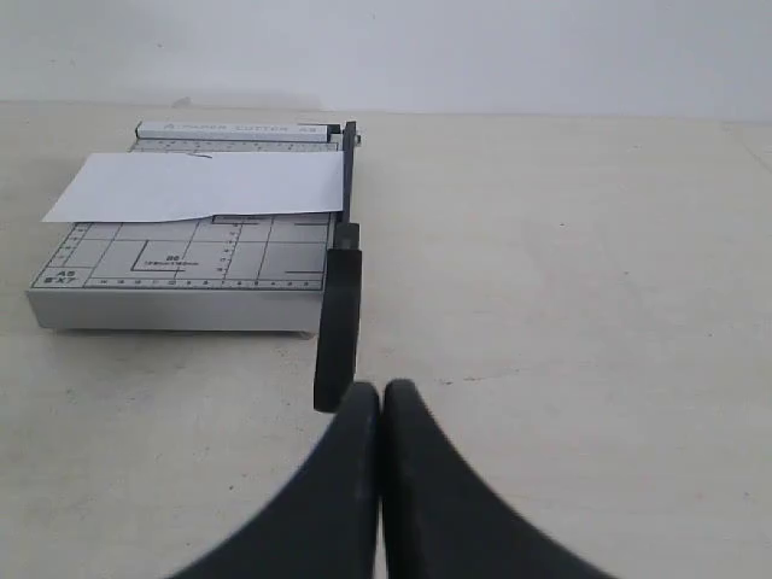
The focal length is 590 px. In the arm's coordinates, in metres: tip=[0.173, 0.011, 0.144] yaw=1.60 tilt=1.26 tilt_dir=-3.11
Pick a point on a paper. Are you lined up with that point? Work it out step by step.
Paper: pixel (118, 186)
Going straight down, the gripper lands: below the picture
Gap right in the picture ≈ -0.194 m
Gap up in the picture ≈ 0.311 m
Picture right, in the arm's axes = (cos(yaw), sin(yaw)) = (cos(1.60), sin(1.60)) = (-0.029, 1.000)
Picture up, in the arm's axes = (-sin(yaw), cos(yaw)) = (-1.000, -0.029)
Move = gap right × picture right + gap up × picture up = -0.194 × (-0.029, 1.000) + 0.311 × (-1.000, -0.029) = (-0.305, -0.203) m
New position = tip + move = (0.173, 0.011) + (-0.305, -0.203) = (-0.132, -0.192) m
Distance to move = √((-0.305)² + (-0.203)²) = 0.366 m
Lined up (within 0.02 m)? 0.366 ≥ 0.02, so no
